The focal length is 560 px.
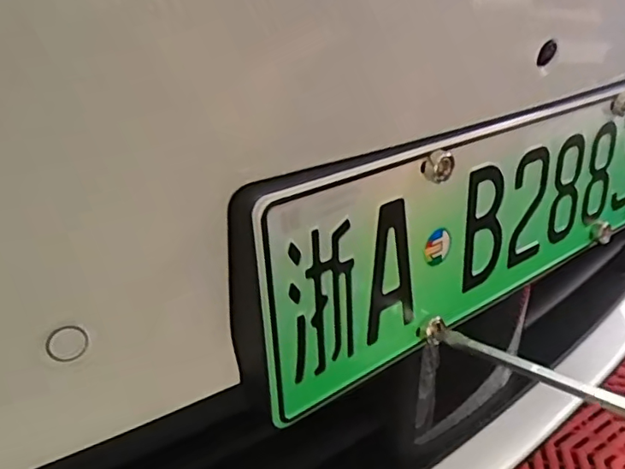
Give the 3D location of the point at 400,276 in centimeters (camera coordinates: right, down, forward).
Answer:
(5.4, 2.5, 34.3)

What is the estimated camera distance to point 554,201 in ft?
1.425

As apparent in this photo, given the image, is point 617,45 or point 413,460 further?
point 617,45

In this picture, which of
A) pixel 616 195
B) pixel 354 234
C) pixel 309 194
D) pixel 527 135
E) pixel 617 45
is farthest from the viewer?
pixel 617 45

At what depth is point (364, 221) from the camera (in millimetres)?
308

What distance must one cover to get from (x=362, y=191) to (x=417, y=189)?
0.150 feet

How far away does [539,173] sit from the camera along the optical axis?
0.406m

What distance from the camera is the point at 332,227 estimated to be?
294 millimetres

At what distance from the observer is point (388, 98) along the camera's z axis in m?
0.484

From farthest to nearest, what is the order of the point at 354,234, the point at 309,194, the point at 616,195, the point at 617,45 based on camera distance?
the point at 617,45 > the point at 616,195 > the point at 354,234 > the point at 309,194

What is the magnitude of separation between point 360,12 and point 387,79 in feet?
0.273

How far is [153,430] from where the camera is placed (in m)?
0.303

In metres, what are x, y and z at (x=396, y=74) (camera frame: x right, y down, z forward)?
(0.071, -0.134, 0.471)

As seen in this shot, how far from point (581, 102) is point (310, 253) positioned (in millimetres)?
264

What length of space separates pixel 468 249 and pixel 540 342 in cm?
33.9

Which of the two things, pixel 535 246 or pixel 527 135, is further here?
pixel 535 246

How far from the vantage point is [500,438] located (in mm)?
548

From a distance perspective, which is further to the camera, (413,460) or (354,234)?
(413,460)

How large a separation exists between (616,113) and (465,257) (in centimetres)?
19.3

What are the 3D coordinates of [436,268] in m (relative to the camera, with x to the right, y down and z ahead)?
(0.081, 0.022, 0.365)

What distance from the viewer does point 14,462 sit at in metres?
0.271

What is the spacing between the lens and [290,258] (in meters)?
0.282

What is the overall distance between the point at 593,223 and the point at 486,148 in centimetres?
19.3
